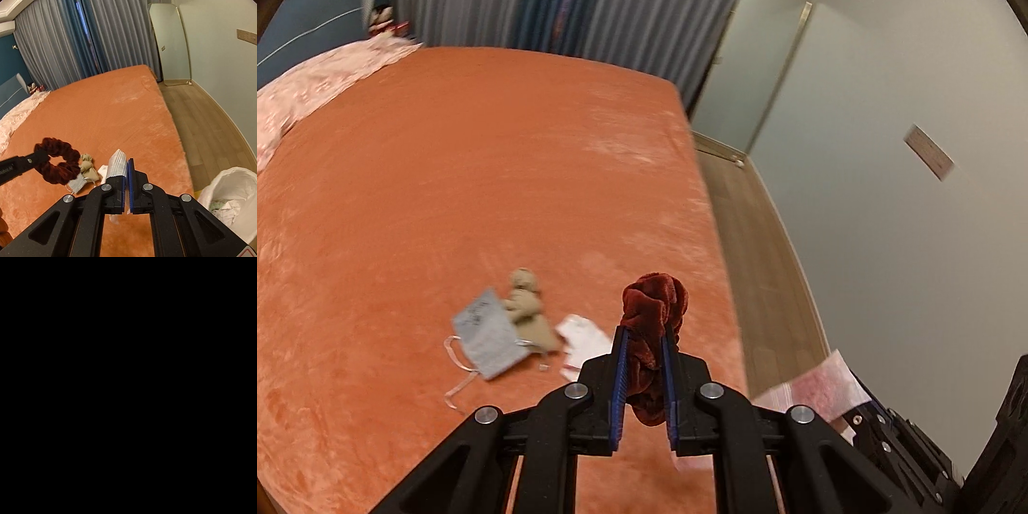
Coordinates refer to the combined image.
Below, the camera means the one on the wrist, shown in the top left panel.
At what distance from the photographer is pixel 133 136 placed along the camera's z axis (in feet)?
1.59

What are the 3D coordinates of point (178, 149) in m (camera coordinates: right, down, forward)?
(0.174, 0.071, 0.403)

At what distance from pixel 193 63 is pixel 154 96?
147.3 cm

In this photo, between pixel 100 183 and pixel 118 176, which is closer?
pixel 118 176

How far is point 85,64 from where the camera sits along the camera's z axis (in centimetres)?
171.7

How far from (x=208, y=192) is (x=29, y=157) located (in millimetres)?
359

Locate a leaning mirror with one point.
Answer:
(170, 43)

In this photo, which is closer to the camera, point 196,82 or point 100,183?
point 100,183

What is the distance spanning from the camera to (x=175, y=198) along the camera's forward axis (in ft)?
0.23

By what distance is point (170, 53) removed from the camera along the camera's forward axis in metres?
1.60

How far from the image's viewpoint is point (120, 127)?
1.798ft

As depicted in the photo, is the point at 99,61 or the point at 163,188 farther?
the point at 99,61

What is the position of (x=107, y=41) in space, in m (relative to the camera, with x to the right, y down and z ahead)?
(-0.308, -1.319, 1.495)

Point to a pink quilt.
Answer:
[4,134]

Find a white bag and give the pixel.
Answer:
(239, 199)

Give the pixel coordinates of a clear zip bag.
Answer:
(117, 165)

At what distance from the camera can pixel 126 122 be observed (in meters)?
0.56

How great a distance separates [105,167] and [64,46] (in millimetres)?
2091

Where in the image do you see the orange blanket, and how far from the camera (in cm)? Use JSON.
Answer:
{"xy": [96, 119], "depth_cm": 64.6}

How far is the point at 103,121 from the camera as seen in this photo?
61.5 centimetres

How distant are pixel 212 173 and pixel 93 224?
0.97 metres

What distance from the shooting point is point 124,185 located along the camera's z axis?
3.34 inches
